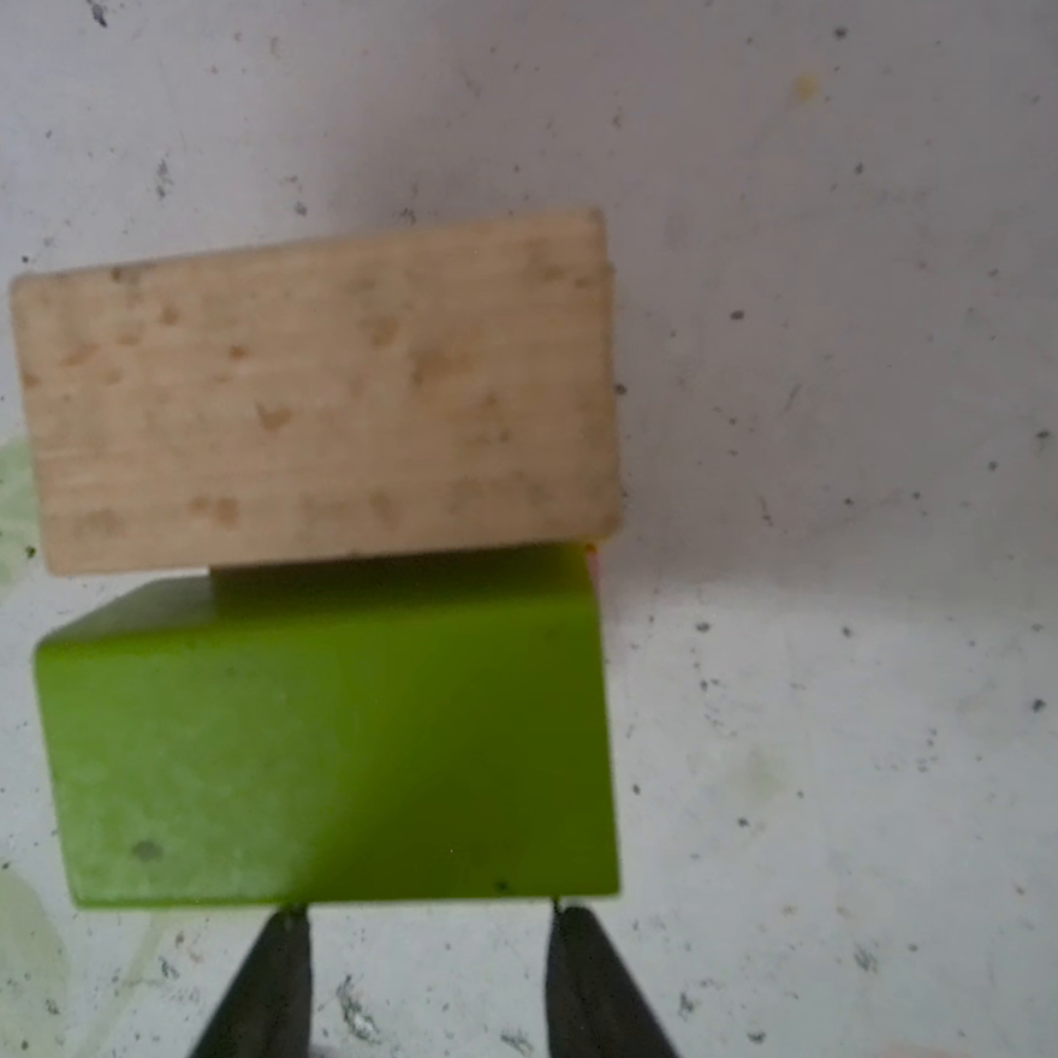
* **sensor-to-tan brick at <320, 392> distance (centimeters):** 7.8
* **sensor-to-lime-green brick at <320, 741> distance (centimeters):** 8.2
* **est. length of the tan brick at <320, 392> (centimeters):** 5.9
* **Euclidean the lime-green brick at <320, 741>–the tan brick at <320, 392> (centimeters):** 3.3
